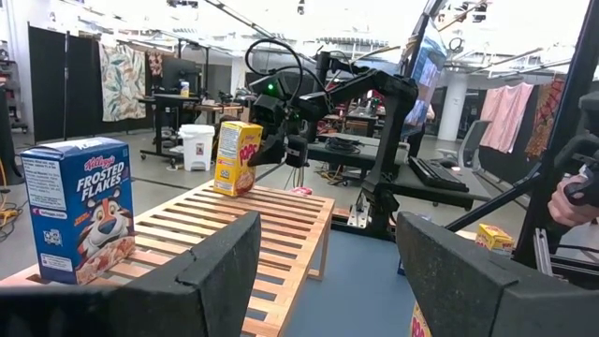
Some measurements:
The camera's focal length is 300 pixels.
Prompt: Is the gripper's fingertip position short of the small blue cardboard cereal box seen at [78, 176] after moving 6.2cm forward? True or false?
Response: True.

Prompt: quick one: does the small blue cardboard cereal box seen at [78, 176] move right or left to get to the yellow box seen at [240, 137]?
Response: Right.

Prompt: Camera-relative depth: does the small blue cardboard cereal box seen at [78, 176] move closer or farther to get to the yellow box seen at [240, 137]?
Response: Farther.

